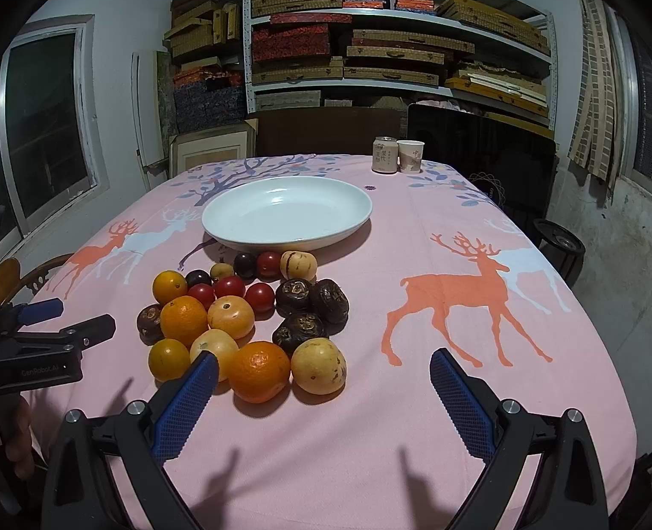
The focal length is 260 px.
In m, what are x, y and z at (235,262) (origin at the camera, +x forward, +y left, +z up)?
(0.282, 0.101, 0.003)

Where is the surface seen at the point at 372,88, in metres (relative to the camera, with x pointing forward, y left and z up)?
(1.275, -0.269, 1.040)

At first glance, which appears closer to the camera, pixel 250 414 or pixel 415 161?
pixel 250 414

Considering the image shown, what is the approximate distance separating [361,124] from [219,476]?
1.547 metres

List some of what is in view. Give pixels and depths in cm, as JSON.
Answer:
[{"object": "orange", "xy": [258, 371], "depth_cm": 15.6}, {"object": "can", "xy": [385, 154], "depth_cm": 60.3}, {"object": "paper cup", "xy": [410, 155], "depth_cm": 60.4}, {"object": "empty white oval plate", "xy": [286, 213], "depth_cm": 42.3}]

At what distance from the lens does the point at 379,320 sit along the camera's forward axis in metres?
0.237

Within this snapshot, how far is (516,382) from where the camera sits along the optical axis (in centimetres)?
16.5

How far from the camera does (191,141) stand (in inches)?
55.95

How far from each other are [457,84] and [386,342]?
150.8cm

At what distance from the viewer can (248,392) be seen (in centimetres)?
15.3

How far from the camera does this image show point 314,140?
1.401 meters

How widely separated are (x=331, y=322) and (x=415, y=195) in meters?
0.383

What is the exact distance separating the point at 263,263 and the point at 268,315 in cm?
6.4

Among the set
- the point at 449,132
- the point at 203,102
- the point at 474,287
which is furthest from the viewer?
the point at 203,102

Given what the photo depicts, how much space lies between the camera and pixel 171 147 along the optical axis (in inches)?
56.61

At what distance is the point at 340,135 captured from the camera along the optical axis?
137.0 centimetres

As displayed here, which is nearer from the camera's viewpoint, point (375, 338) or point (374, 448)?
point (374, 448)

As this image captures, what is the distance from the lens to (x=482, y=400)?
6.6cm
